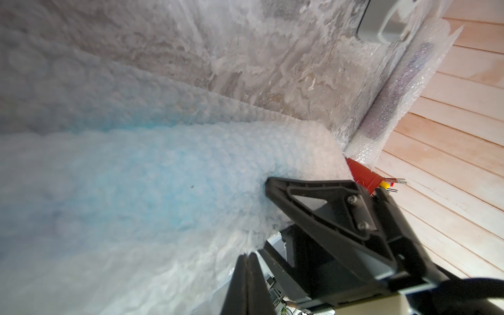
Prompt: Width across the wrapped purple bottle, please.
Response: 7 centimetres

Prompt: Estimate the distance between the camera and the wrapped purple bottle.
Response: 40 centimetres

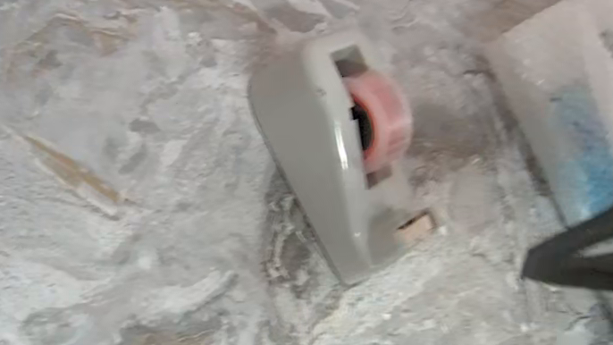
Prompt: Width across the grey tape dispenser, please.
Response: 7 centimetres

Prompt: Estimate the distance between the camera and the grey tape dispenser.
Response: 30 centimetres

